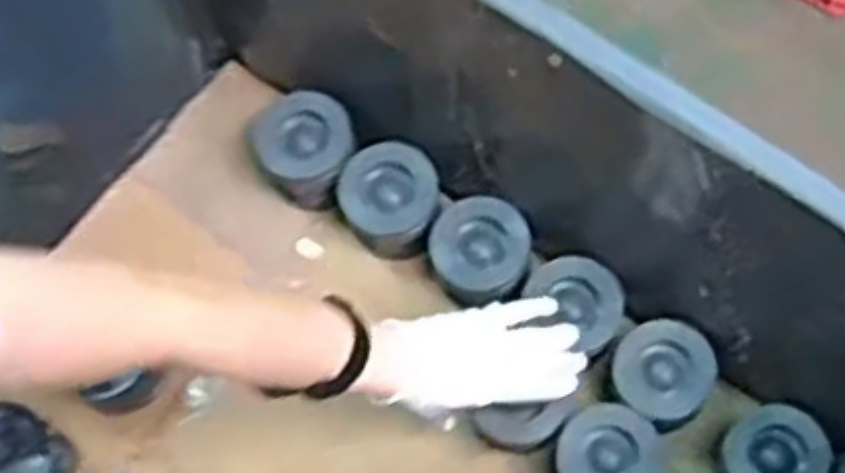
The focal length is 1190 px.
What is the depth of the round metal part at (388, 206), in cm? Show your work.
Endpoints: (390, 140), (390, 258)
Physical size ~ 10.8 cm
Apparent size = 258 - 140 = 118 px
Depth = focal length * physical size / apparent size = 1190 * 10.8 / 118 = 108.9 cm
